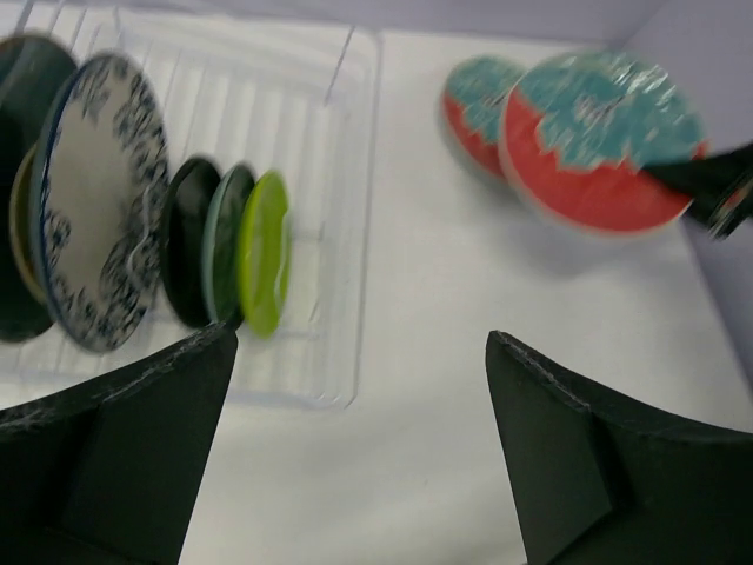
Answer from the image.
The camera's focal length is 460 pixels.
If the image were flipped top to bottom before planning, on which side, right or left, would the small grey-green plate at (x=233, y=191) appear? Return JSON.
Answer: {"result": "left"}
If air were blown at the small dark plate at (x=192, y=188) from the outside inward toward the photo's middle, which way would the small dark plate at (x=192, y=188) be pushed, right or left? Return JSON.
Answer: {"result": "right"}
Is the small grey-green plate at (x=233, y=191)'s pixel x-coordinate greater than half the image width? Return JSON.
Answer: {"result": "no"}
